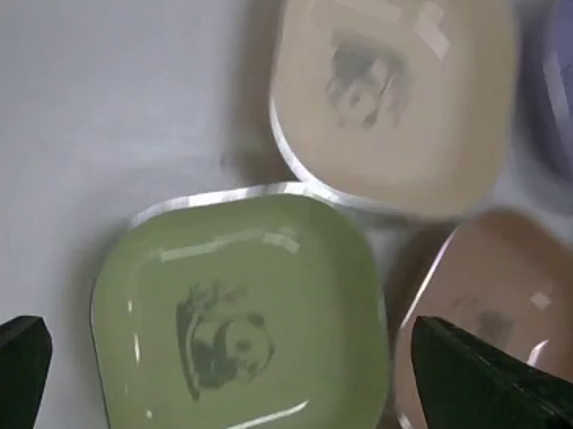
the green plate seen at (240, 348) depth along approach from fingertips ... 8 centimetres.
